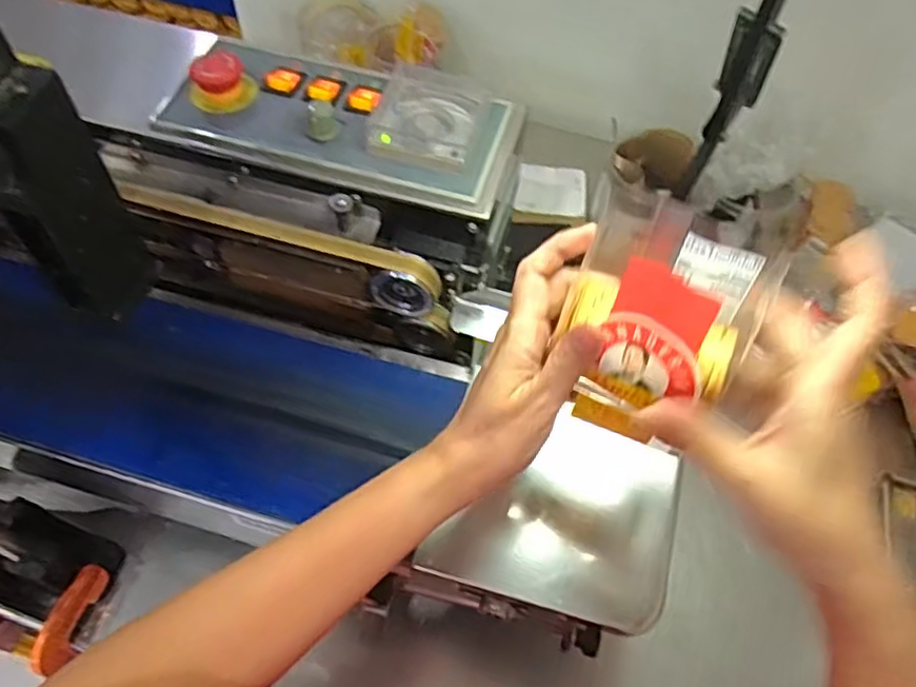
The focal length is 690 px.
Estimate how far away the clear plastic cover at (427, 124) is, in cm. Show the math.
Endpoints: (372, 111), (472, 141)
True size ≈ 7.6 cm
Size in the image = √((472 − 372)² + (141 − 111)²) = 104 px
Distance = focal length × true size ÷ size in the image = 690 × 7.6 ÷ 104 = 50.4 cm
